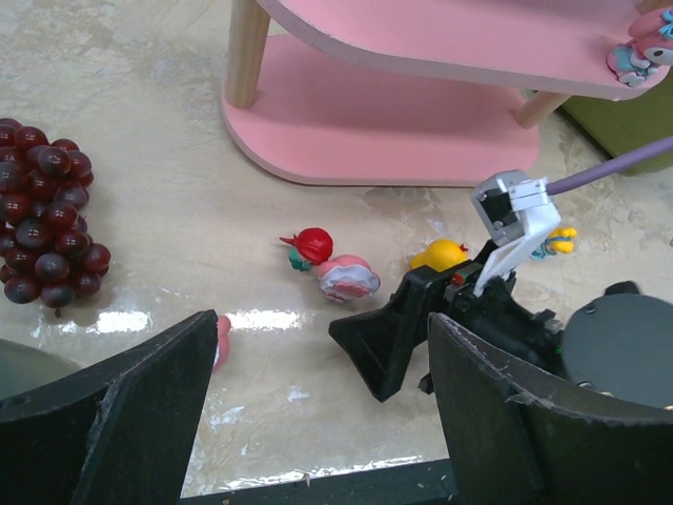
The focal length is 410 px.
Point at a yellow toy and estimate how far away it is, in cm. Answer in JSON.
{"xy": [443, 255], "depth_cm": 39.3}
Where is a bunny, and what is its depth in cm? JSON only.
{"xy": [634, 60], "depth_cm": 31.1}
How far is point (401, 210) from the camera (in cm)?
45.7
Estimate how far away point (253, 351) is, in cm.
35.9
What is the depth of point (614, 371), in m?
0.17
